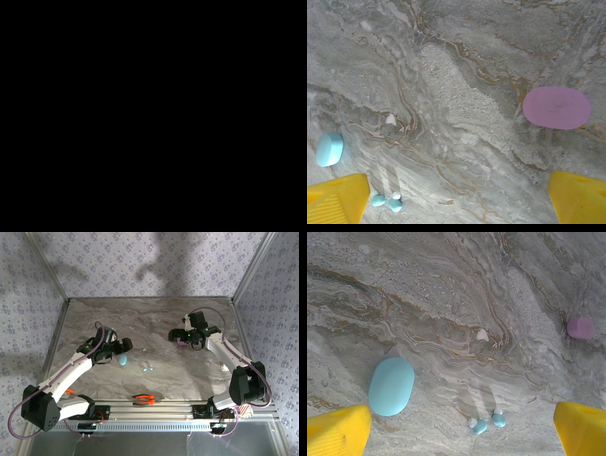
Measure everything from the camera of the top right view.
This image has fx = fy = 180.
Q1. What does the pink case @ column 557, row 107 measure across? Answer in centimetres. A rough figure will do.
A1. Approx. 4 centimetres.

